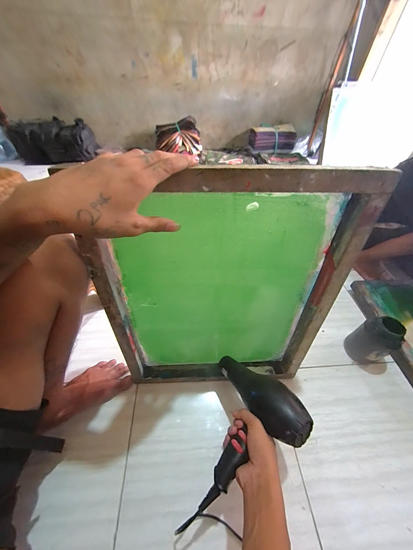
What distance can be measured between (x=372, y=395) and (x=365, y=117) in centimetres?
237.2

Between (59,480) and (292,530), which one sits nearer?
(292,530)

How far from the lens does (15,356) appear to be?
0.304 metres

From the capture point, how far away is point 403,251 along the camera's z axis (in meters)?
0.737

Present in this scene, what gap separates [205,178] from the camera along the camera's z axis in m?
0.266

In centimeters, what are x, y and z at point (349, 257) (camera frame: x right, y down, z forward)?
(24.3, -3.0, 34.9)

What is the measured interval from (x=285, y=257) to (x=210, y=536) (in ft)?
1.864

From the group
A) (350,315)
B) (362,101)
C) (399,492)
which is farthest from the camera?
(362,101)

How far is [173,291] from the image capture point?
0.435 meters

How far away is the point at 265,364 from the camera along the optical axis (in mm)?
609

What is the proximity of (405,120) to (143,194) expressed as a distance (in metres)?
2.824

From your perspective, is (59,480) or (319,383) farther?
(319,383)

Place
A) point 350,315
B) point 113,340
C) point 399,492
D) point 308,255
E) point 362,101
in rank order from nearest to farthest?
point 308,255 < point 399,492 < point 113,340 < point 350,315 < point 362,101

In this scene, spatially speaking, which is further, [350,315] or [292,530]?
[350,315]

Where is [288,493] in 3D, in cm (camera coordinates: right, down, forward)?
(17.9, 47.8, 44.9)

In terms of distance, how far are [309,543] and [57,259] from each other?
0.697m

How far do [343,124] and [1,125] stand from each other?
115.95 inches

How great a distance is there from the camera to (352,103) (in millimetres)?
1734

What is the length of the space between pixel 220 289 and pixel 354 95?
229.9 centimetres

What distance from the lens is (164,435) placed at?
1.697 ft

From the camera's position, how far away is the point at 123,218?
0.714 feet

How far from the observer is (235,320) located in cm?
49.1

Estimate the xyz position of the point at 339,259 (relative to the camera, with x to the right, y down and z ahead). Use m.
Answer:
(0.229, -0.027, 0.355)
